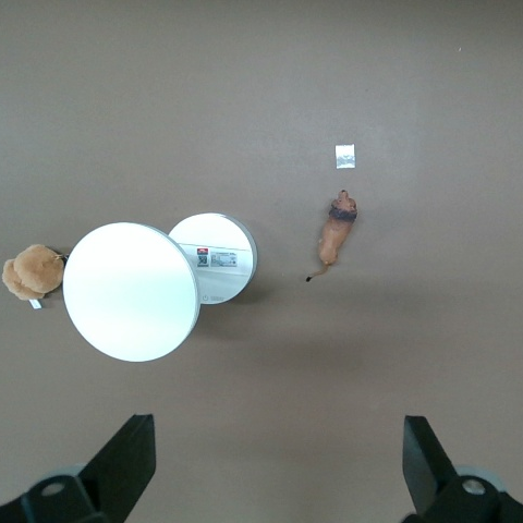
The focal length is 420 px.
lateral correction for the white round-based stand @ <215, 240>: left
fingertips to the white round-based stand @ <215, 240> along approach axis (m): 0.386
